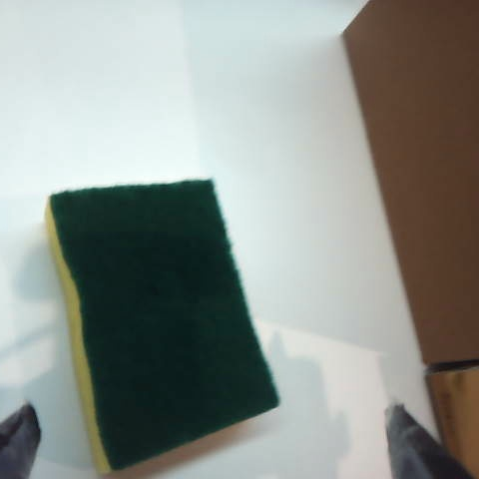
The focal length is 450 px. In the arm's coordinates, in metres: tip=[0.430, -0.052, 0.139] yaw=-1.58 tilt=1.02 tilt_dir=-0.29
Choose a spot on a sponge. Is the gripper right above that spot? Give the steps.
Sponge: at (171, 366)
Going straight down, the gripper lands at: (137, 435)
Offset right in the image ≈ 0.009 m
Offset up in the image ≈ 0.023 m
Image right, in the arm's axes = (cos(yaw), sin(yaw)) = (cos(-1.58), sin(-1.58)) = (-0.009, -1.000)
Image up, in the arm's axes = (-sin(yaw), cos(yaw)) = (1.000, -0.009)
Move = offset right × image right + offset up × image up = 0.009 × (-0.009, -1.000) + 0.023 × (1.000, -0.009) = (0.023, -0.009) m
Target = tip + move = (0.430, -0.052) + (0.023, -0.009) = (0.453, -0.061) m
Length of the move = √(0.023² + (-0.009)²) = 0.025 m
Lined up (within 0.02 m)? 0.025 ≥ 0.02, so no
